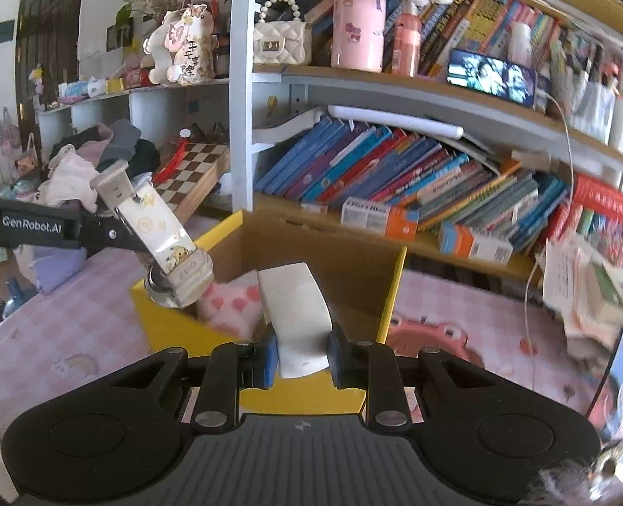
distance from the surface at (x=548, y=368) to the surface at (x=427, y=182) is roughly 392 millimetres
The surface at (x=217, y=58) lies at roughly 553 millimetres from the camera.
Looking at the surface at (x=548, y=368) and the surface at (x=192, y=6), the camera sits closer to the surface at (x=548, y=368).
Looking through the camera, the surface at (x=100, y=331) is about 346 millimetres away.
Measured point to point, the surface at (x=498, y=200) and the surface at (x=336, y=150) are 333 millimetres apart.
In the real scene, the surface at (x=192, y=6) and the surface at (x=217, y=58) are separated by 146 millimetres, point to point.
